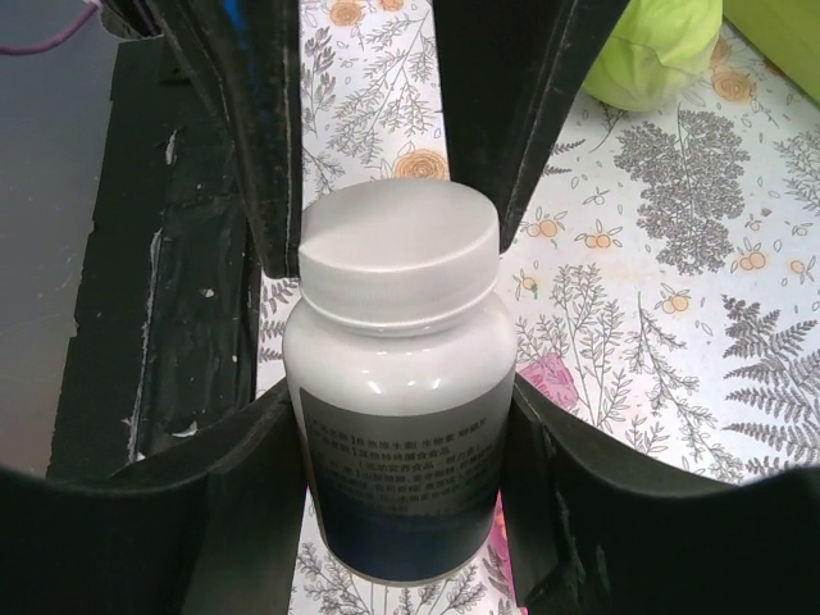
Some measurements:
> Estimate the white pill bottle's real width, not how big it looks in the image.
[A] 168 mm [B] 45 mm [C] 87 mm [D] 23 mm
B
> Whats the length of the white pill bottle
[A] 187 mm [B] 94 mm [C] 371 mm [D] 739 mm
B
> Tell me the width of the cap in the real world.
[A] 22 mm [B] 58 mm [C] 36 mm
C
